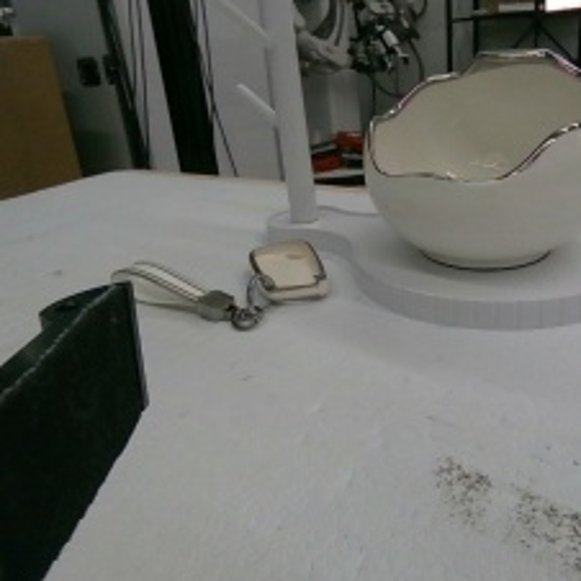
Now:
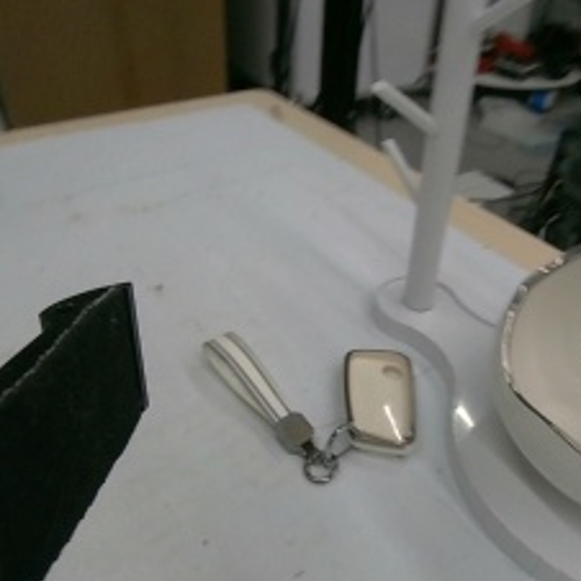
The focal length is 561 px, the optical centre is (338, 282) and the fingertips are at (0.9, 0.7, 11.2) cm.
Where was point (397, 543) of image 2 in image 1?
[330, 339]
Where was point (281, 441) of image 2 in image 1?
[206, 317]
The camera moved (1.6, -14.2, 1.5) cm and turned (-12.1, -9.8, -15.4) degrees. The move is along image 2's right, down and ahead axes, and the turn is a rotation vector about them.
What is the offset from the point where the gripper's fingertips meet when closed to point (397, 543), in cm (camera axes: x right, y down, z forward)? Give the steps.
Match in image 1: (330, 339)
Lens distortion: small
With the camera's turn undone = (330, 339) rotated by (12.1, 9.8, 15.4) degrees = (427, 230)
Shift in y = 230 - 543 = -313 px
Pixels from centre = 230 - 282 = -52 px
Depth = (focal length * move down - pixels from centre * move ahead) / shift = (561 * (-14.2) - (-52) * 1.5) / (-313) = (-7966.2 - (-78)) / (-313) = -7888.2 / (-313) = 25.2 cm
Right of the camera = (x - centre x) * depth / focal length = (397 - 338) * 25.2 / 561 = 2.7 cm
Down from the camera = (y - centre y) * depth / focal length = (543 - 282) * 25.2 / 561 = 11.7 cm
Offset = (right, down, depth) - fingertips = (2.7, 11.7, 25.2) - (0.9, 0.7, 11.2) = (1.8, 11.0, 14.0) cm
Would closing now pinch that exact spot? no
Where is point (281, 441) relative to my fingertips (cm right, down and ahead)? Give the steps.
Match in image 1: (206, 317)
Lens distortion: small
With the camera's turn undone = (206, 317) rotated by (12.1, 9.8, 15.4) degrees = (314, 176)
Shift in y = 176 - 441 = -265 px
Pixels from centre = 176 - 282 = -106 px
Depth = (focal length * move down - pixels from centre * move ahead) / shift = (561 * (-14.2) - (-106) * 1.5) / (-265) = (-7966.2 - (-159)) / (-265) = -7807.2 / (-265) = 29.5 cm
Right of the camera = (x - centre x) * depth / focal length = (281 - 338) * 29.5 / 561 = -3.0 cm
Down from the camera = (y - centre y) * depth / focal length = (441 - 282) * 29.5 / 561 = 8.4 cm
Offset = (right, down, depth) - fingertips = (-3.0, 8.4, 29.5) - (0.9, 0.7, 11.2) = (-3.9, 7.7, 18.3) cm
Would closing now pinch that exact spot? no
